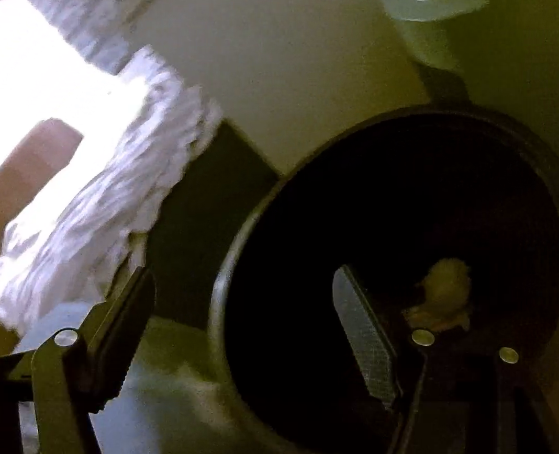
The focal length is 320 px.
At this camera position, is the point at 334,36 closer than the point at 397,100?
Yes

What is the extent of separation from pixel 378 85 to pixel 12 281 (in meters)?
1.85

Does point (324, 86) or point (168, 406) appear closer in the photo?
point (168, 406)

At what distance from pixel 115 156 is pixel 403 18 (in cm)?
153.3

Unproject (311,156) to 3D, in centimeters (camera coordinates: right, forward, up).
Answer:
(3.1, 30.3, 6.7)

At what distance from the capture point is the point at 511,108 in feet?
0.63

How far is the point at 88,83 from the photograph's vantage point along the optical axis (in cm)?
193.0

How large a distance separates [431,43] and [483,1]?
5.8 centimetres

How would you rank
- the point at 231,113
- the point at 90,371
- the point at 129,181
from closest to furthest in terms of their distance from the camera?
the point at 90,371
the point at 231,113
the point at 129,181

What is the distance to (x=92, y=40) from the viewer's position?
159.5 centimetres

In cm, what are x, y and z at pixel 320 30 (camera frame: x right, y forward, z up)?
(6.0, 36.8, 25.6)

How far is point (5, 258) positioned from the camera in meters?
1.62

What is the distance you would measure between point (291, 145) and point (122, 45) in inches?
68.71

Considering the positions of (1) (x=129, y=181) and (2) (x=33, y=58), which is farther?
(2) (x=33, y=58)

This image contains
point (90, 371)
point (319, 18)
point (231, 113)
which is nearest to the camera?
point (90, 371)

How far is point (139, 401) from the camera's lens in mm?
162

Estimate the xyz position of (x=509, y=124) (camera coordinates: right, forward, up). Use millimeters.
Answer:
(160, 173, 64)

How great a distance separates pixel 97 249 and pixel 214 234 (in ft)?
0.92

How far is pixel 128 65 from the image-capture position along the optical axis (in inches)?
68.75

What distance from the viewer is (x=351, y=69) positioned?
41.0cm

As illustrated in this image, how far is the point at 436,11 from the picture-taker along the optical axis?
6.60 inches

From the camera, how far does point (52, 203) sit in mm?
1670

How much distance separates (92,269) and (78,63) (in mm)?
2004
